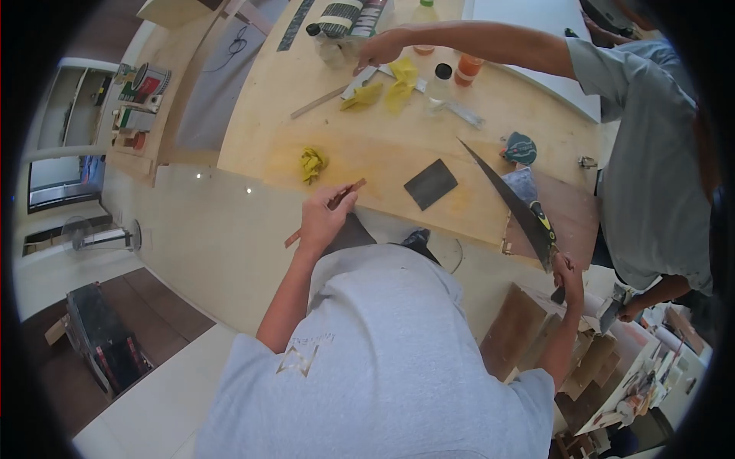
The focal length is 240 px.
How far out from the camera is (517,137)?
1.551 ft

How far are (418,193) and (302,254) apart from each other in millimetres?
303

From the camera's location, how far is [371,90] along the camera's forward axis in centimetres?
51.5

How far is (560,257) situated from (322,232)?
52.6cm

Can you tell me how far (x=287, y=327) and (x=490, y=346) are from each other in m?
1.526

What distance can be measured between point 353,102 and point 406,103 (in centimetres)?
13.7

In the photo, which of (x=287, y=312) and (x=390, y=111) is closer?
(x=287, y=312)

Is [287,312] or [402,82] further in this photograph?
[402,82]

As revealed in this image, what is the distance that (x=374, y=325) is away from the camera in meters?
0.269

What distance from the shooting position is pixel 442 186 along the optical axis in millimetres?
527

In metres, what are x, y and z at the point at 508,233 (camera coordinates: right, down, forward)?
(0.346, -0.020, 0.519)

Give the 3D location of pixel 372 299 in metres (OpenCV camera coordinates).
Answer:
(0.002, 0.090, 0.354)

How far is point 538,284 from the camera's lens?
1264 millimetres

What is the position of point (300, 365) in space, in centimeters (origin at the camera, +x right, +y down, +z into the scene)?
(-7.3, 12.7, 21.0)

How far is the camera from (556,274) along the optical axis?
1.458ft

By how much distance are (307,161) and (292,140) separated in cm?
11.3

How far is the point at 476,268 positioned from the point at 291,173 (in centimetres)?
125.4

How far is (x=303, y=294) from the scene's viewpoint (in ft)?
1.359

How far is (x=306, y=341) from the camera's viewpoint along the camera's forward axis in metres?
0.257

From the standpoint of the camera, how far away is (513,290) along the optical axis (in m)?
1.283
